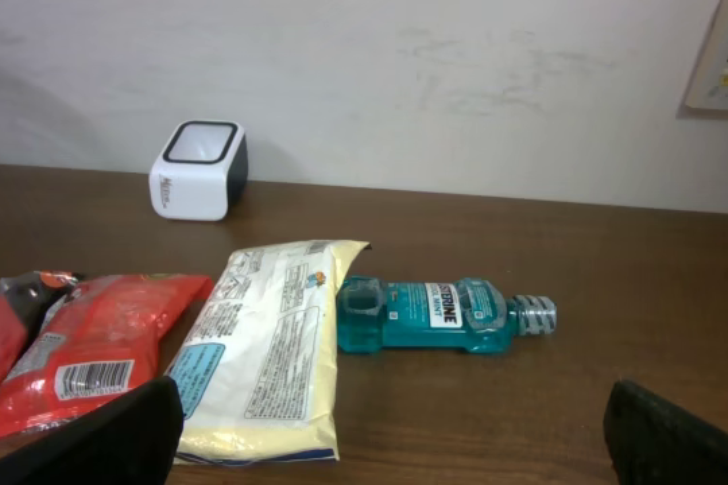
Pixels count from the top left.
1. To push the bottle at [459, 315] toward the barcode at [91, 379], should I put my hand on the right or left side of the bottle at [459, 315], as seen from the camera?
right
2. After a left-right flip of the picture, where would the bottle at [459, 315] sit relative to the barcode: left or right?
left
